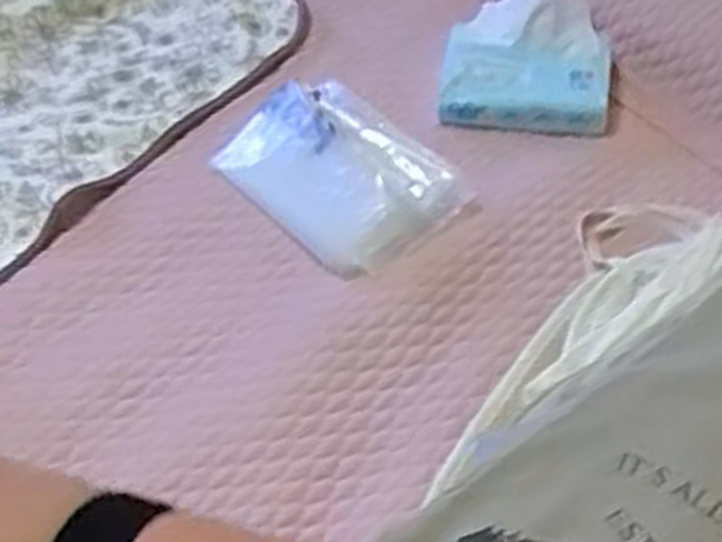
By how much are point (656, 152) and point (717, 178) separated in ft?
0.17

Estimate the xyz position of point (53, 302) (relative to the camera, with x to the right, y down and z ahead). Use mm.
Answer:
(-216, 22, 767)

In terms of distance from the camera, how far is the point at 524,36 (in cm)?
87.7

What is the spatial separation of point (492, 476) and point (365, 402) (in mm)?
160

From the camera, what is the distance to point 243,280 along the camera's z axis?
2.541 feet

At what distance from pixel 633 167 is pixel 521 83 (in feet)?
0.37

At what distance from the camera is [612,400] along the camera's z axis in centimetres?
56.0

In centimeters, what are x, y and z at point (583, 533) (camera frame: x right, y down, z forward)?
(10.8, 12.8, 52.0)

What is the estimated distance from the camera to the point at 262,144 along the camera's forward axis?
0.83 metres

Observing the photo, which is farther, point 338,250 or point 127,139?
point 127,139

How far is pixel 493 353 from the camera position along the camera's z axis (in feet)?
2.36

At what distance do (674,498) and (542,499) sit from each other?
64mm

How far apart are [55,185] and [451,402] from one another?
0.35 m

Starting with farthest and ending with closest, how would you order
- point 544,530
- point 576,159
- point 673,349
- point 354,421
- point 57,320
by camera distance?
point 576,159, point 57,320, point 354,421, point 673,349, point 544,530

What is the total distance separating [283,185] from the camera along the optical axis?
0.81 metres

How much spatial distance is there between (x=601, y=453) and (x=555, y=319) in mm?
191

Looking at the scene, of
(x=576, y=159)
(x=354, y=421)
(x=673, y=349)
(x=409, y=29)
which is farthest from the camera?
(x=409, y=29)

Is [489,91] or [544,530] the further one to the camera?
[489,91]

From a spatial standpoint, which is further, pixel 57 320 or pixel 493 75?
pixel 493 75

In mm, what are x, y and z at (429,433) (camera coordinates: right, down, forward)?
(43, 103, 679)

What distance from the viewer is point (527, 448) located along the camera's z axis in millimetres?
563

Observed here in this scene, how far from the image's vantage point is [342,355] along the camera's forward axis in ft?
2.35

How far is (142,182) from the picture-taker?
84.6 cm
